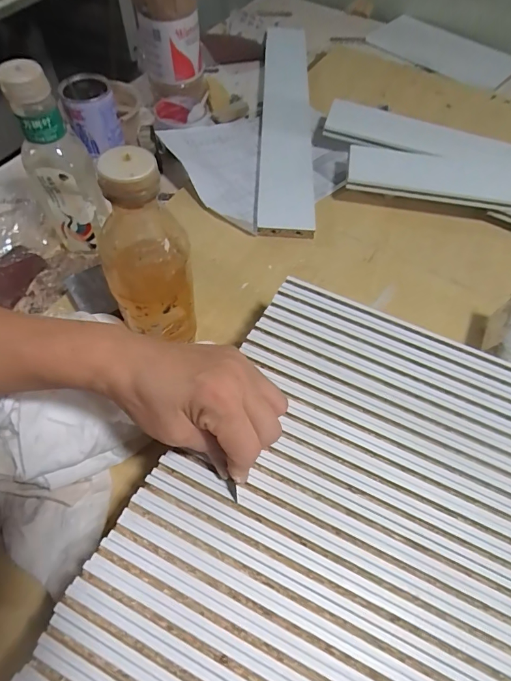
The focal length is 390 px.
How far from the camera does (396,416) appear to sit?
0.32m

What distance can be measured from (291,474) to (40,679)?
0.615ft

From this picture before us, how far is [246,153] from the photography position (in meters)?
0.58

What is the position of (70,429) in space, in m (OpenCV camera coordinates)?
(-0.153, 0.074, 0.325)

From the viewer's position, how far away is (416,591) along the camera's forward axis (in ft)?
0.84

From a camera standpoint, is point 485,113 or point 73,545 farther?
point 485,113

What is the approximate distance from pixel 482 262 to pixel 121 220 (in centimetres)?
45.4

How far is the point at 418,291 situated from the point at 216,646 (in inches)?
16.26

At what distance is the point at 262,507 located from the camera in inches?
10.88

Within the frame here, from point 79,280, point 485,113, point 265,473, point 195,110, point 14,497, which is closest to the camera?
point 265,473

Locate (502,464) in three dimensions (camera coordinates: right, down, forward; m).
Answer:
(0.190, 0.096, 0.302)

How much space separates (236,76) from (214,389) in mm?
747

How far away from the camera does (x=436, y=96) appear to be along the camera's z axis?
69.9 cm

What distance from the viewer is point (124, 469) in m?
0.35

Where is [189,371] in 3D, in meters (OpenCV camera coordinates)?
(-0.040, 0.019, 0.238)

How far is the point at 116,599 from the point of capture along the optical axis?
0.24 meters

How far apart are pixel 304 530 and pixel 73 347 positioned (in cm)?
19.8

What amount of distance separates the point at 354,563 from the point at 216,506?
100 mm

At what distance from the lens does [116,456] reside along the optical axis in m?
0.35

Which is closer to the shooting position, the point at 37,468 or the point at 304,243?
the point at 37,468

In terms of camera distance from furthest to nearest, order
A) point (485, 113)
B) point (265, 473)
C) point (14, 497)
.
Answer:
point (485, 113), point (14, 497), point (265, 473)

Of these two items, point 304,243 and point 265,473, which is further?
point 304,243

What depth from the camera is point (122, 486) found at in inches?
13.42
